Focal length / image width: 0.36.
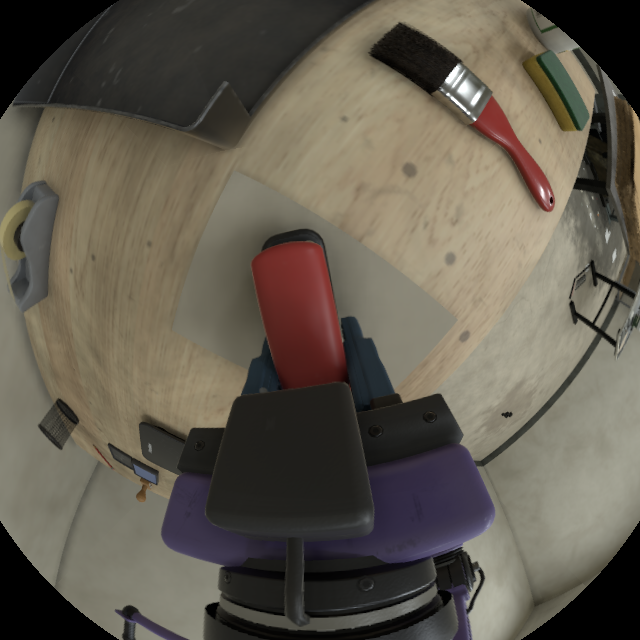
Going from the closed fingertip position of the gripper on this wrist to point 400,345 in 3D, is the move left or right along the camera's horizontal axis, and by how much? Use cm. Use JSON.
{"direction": "right", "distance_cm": 7.8}

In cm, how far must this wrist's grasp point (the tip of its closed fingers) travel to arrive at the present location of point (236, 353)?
8.2

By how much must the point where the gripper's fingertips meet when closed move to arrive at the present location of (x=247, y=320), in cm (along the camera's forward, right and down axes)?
(2.2, -5.5, -1.4)

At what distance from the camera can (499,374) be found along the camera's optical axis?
1.54 meters

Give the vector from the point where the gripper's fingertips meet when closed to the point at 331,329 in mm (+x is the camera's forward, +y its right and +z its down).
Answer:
(-57, 9, -10)

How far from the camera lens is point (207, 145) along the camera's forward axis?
0.377ft

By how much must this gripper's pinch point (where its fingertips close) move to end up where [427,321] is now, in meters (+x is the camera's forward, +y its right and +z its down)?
(0.030, 0.100, -0.013)

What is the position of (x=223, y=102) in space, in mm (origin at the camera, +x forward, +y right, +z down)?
(65, -45, -102)

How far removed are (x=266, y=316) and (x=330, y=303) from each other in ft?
0.10

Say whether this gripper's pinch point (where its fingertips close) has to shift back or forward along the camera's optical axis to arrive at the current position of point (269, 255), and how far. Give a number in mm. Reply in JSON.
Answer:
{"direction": "back", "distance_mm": 66}

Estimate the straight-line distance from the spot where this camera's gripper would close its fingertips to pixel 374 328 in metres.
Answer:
0.06

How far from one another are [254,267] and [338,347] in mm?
52

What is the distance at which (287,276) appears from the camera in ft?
0.31

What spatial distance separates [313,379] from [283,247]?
0.204 feet

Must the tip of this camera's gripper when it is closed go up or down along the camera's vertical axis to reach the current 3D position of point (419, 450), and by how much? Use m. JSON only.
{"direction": "down", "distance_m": 0.022}

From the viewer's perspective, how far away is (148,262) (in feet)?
0.50

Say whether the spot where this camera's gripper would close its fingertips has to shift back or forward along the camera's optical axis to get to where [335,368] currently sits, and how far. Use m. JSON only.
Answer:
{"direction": "back", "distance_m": 0.051}

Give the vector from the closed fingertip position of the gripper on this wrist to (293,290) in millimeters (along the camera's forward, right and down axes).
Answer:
(-63, -7, -27)

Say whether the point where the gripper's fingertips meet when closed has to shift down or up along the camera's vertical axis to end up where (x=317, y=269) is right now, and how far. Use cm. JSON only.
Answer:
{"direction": "up", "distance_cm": 3.5}

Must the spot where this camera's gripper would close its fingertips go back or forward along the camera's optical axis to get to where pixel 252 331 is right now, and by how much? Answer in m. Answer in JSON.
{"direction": "forward", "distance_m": 0.027}
